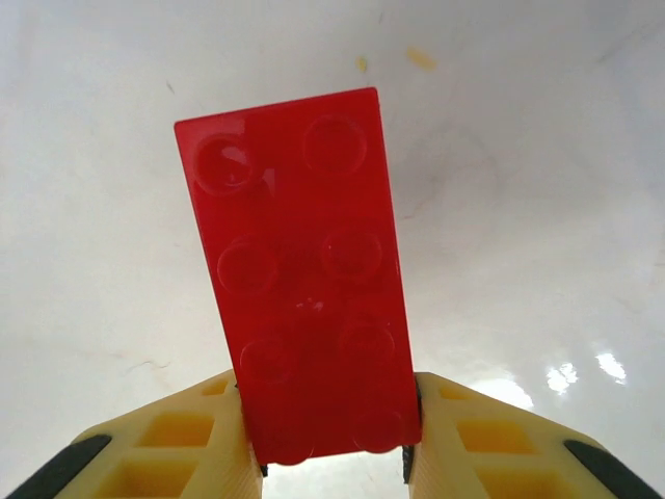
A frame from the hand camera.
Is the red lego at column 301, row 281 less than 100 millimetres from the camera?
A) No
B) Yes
B
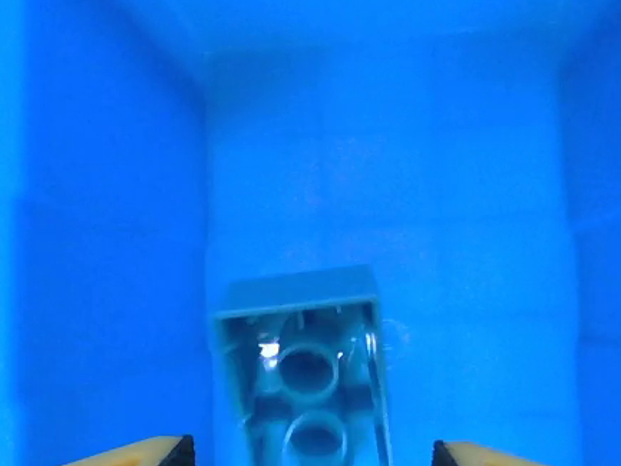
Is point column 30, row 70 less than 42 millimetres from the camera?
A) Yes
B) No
B
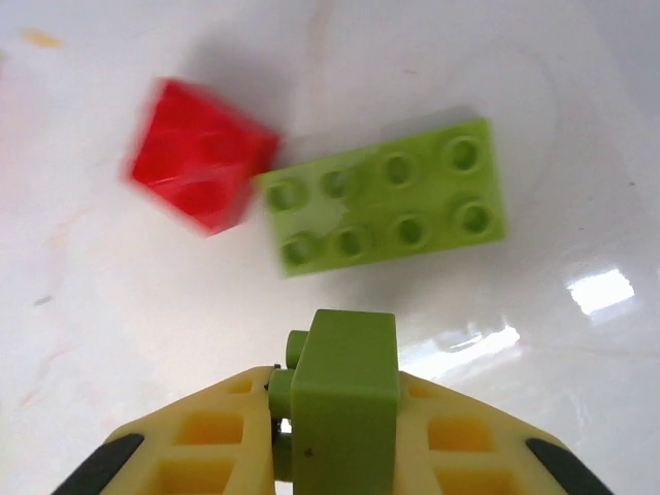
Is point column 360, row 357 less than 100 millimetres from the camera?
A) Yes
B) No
A
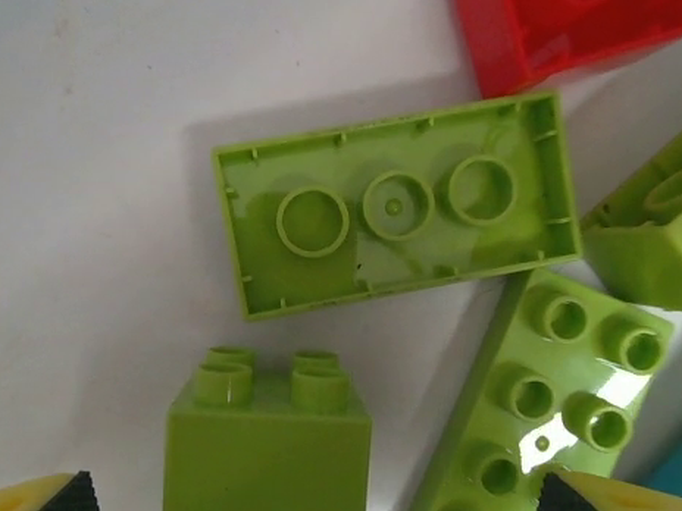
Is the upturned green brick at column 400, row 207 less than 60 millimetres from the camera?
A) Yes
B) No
B
